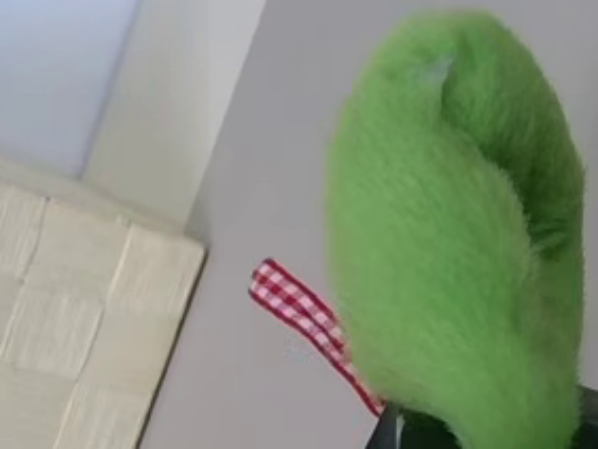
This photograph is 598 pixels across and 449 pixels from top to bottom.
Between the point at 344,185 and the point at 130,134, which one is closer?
the point at 344,185

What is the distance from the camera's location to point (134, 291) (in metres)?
0.349

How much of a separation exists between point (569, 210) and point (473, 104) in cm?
1.6

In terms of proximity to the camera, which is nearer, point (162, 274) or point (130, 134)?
point (162, 274)

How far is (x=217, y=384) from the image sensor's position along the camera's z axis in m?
0.326

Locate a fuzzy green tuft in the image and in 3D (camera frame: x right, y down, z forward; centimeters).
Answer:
(450, 223), at (1.3, 0.0, 7.2)

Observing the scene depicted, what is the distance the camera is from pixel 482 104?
78 millimetres

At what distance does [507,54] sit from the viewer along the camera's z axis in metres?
0.081

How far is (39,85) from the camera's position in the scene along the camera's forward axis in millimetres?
542

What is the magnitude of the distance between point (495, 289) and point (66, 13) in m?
0.513

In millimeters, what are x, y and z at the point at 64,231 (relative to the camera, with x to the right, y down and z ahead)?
(-88, 4, 335)

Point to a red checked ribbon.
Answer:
[304,308]

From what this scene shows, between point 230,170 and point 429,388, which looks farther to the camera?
point 230,170

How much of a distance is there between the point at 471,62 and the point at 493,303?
2.4 cm

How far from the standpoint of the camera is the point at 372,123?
7.7 cm

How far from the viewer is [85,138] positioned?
0.553m

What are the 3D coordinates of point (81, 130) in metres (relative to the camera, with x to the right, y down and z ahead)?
(-0.132, -0.057, 0.553)

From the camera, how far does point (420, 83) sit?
78 mm
